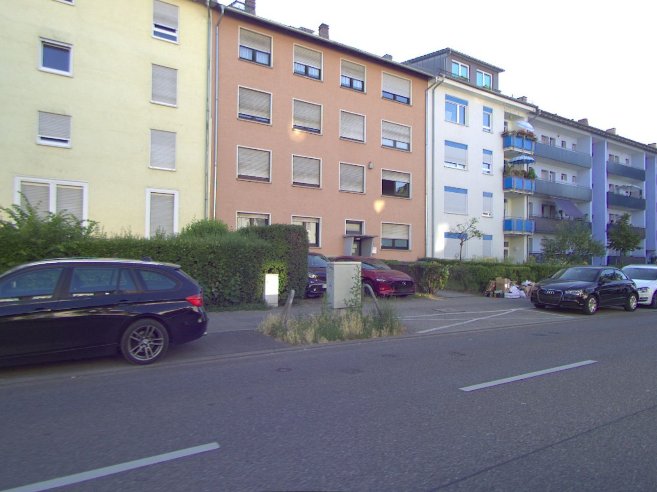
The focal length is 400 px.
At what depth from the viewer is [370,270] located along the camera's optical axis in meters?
14.4

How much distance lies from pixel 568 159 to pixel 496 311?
2917cm

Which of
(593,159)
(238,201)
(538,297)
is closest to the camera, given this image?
(538,297)

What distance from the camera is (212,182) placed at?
710 inches

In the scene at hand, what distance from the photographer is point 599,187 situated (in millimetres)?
37866

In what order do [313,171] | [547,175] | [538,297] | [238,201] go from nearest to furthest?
[538,297] → [238,201] → [313,171] → [547,175]

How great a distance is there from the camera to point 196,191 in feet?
58.1

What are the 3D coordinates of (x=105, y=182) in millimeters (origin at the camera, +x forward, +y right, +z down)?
(15745, -8933, -2438)

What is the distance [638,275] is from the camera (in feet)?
50.4

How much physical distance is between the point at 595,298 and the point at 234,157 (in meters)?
14.9

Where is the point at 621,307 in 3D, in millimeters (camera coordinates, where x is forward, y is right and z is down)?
(13348, 9318, 1888)

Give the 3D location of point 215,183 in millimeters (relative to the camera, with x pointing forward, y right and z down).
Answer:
(18172, -5155, -2714)

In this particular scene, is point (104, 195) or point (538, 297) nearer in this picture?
point (538, 297)

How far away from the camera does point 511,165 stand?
2931 centimetres

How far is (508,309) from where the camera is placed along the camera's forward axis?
12210mm

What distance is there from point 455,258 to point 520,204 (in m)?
12.1

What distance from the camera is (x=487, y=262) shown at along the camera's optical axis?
817 inches

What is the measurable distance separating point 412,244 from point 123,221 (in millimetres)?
16066

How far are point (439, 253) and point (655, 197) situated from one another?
36481mm

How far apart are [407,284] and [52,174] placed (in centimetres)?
1380

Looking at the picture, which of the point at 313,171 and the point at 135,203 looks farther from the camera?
the point at 313,171

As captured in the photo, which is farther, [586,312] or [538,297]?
[538,297]

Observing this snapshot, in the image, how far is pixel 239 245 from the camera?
35.3 ft
